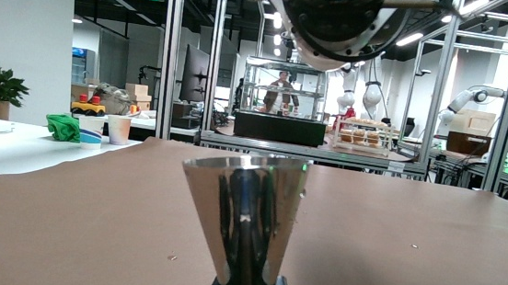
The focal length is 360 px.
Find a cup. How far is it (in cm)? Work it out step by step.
Location: (90, 124)
Endpoints: (80, 131), (102, 133)
Size in pixels = sqrt((102 - 80)^2 + (133 - 131)^2) = 22 px
Actual size ≈ 5.7 cm
Depth = focal length * actual size / size in pixels = 360 * 5.7 / 22 = 93.3 cm
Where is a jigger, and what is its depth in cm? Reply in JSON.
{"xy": [246, 197], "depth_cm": 11.1}
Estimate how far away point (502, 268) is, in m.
0.517
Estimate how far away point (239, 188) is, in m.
0.110
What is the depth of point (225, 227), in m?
0.115
